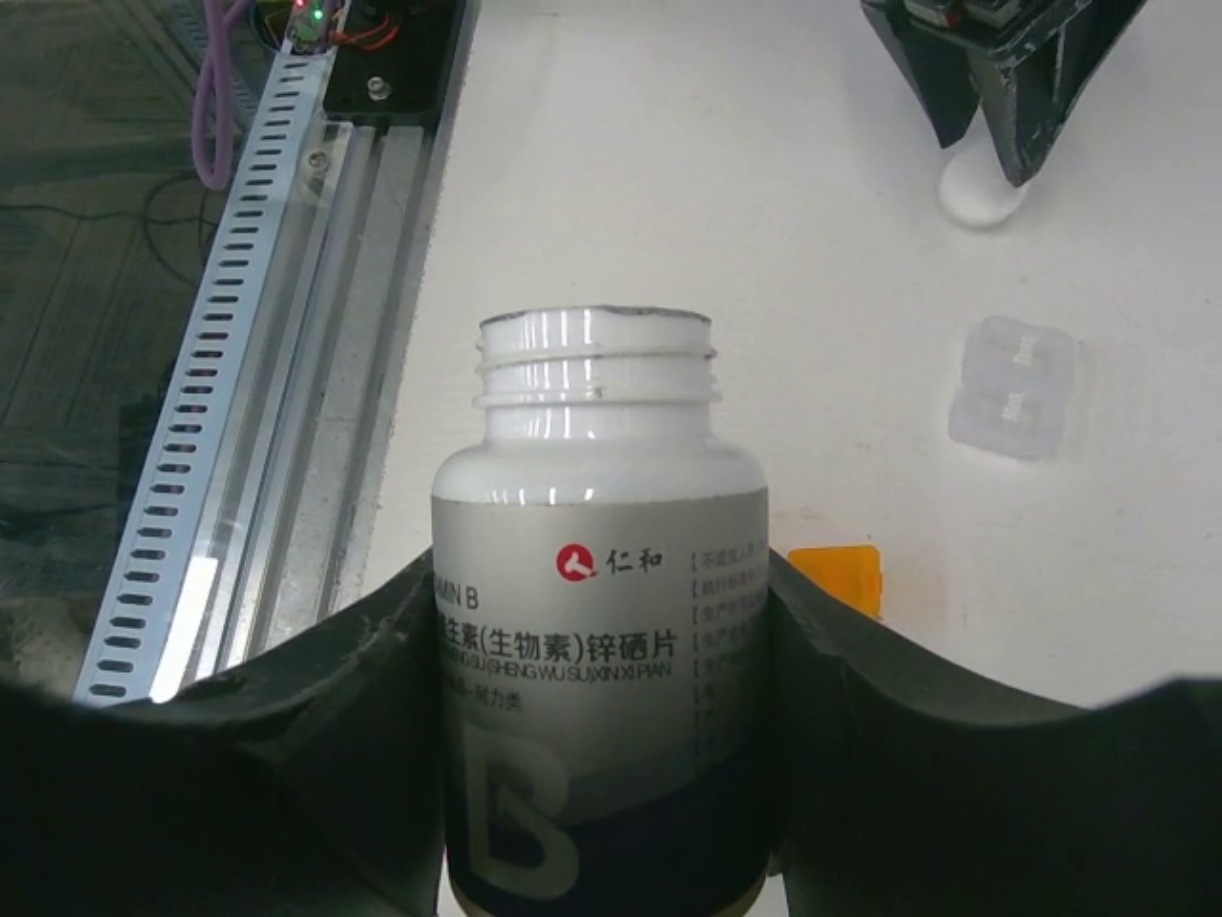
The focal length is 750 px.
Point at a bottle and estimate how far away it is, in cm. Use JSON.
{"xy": [600, 533], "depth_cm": 9.0}
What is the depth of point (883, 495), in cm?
33.4
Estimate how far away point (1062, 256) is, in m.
0.36
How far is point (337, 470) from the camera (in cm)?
36.7
